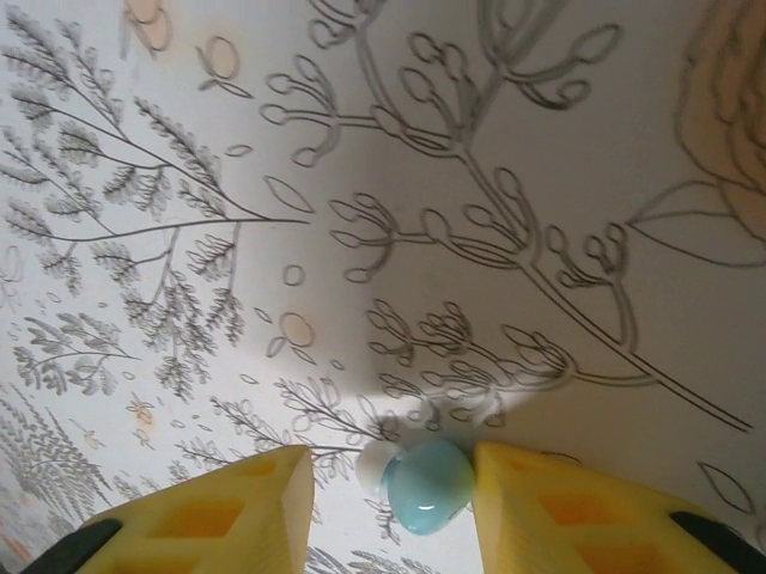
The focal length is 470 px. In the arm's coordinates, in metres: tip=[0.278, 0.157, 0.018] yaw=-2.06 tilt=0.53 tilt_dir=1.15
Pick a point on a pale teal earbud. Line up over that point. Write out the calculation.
Pale teal earbud: pixel (426, 483)
Spot straight below the gripper: (392, 464)
Error right in the image ≈ 0.009 m
Error up in the image ≈ 0.000 m
Image right, in the arm's axes = (cos(yaw), sin(yaw)) = (cos(-2.06), sin(-2.06)) = (-0.470, -0.883)
Image up, in the arm's axes = (-sin(yaw), cos(yaw)) = (0.883, -0.470)
Move = error right · image right + error up · image up = 0.009 · (-0.470, -0.883) + 0.000 · (0.883, -0.470) = (-0.004, -0.008) m
New position = tip + move = (0.278, 0.157) + (-0.004, -0.008) = (0.274, 0.149) m
Length of the move = √((-0.004)² + (-0.008)²) = 0.009 m
Already lined up (within 0.02 m)? 0.009 < 0.02, so yes
